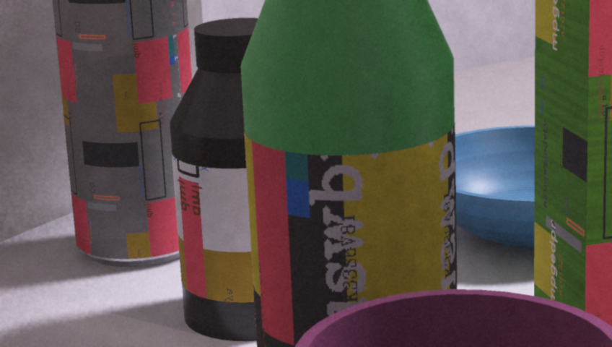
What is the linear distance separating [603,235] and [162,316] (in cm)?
17.2

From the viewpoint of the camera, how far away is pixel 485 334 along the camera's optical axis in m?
0.352

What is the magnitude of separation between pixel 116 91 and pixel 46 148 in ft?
0.291

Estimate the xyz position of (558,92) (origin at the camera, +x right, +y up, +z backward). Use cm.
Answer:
(8.1, 2.6, -47.4)

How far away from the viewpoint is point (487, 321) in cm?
35.1

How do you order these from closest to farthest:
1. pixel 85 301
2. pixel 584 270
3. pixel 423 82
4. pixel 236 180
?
pixel 423 82 < pixel 584 270 < pixel 236 180 < pixel 85 301

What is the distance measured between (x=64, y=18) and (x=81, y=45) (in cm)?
1.3

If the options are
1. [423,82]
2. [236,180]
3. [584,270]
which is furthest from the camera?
[236,180]

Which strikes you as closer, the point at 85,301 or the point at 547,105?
the point at 547,105

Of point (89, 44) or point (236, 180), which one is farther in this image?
point (89, 44)

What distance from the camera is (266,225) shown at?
0.389 metres

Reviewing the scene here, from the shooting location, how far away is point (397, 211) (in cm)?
37.7

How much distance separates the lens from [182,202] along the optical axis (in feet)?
1.714

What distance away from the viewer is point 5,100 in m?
0.626

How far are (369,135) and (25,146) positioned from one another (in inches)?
11.92

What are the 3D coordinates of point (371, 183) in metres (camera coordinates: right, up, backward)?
(0.017, -0.002, -0.373)

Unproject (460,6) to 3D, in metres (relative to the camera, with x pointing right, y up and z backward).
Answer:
(0.399, 0.429, -3.805)

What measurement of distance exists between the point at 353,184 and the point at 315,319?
3.9 cm

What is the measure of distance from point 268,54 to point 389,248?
0.059 meters

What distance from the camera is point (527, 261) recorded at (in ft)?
1.926

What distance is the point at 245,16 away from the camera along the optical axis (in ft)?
11.472

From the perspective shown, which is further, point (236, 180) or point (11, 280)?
point (11, 280)

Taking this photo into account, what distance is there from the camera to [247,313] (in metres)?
0.522
